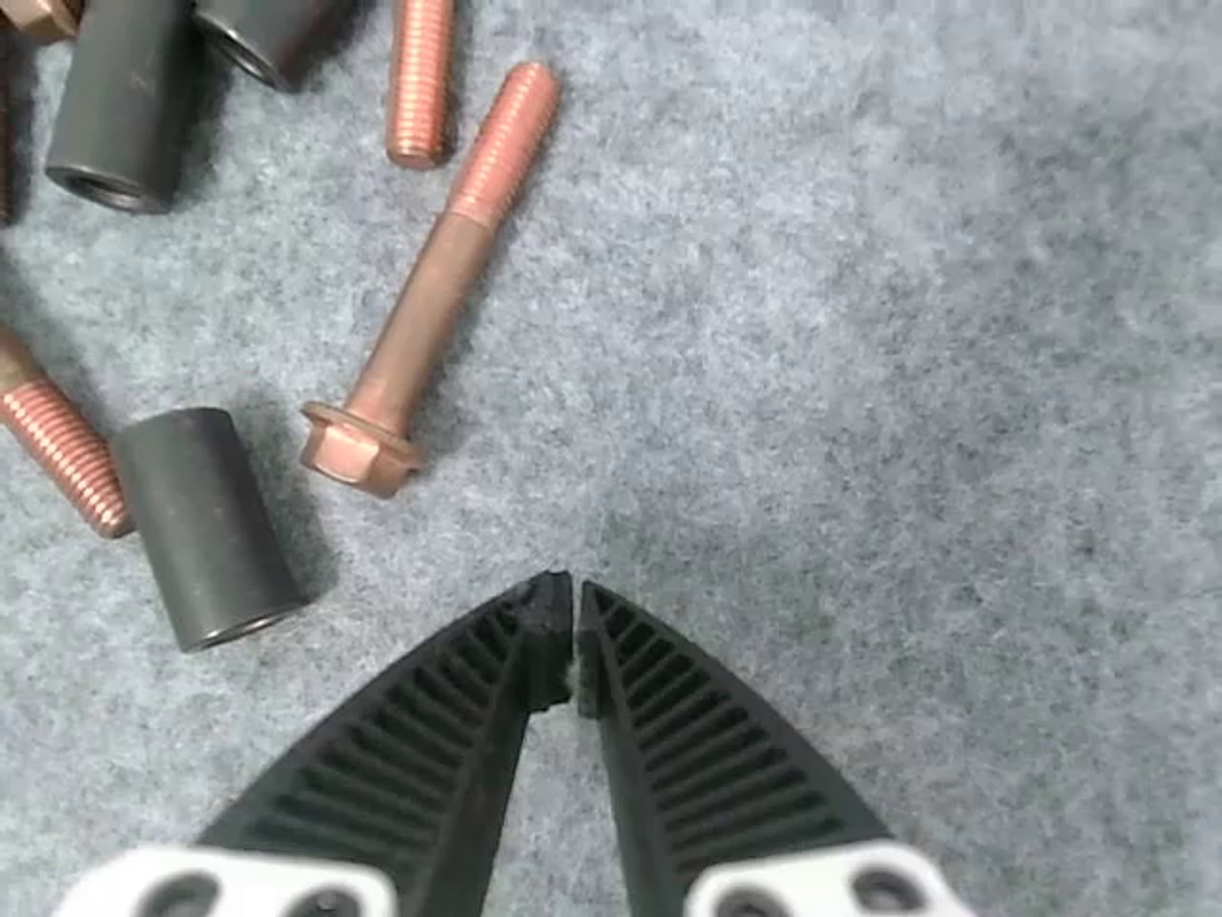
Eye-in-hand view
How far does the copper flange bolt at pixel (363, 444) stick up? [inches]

0.6 inches.

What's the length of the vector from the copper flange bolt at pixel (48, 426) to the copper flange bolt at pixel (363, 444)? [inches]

2.1 inches.

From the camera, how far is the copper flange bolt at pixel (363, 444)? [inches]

5.0 inches.

